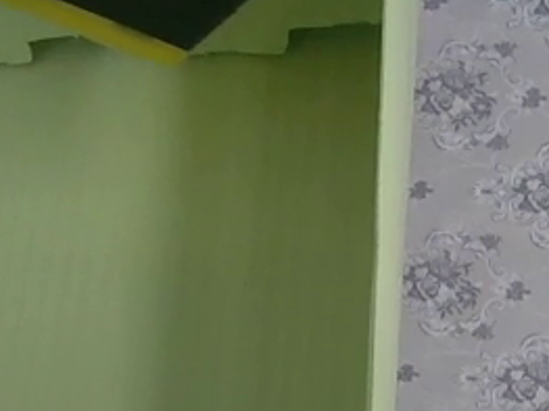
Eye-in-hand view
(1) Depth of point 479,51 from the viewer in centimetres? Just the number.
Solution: 50.2
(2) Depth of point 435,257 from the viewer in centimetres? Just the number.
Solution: 50.4
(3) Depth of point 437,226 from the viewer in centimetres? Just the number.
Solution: 50.5
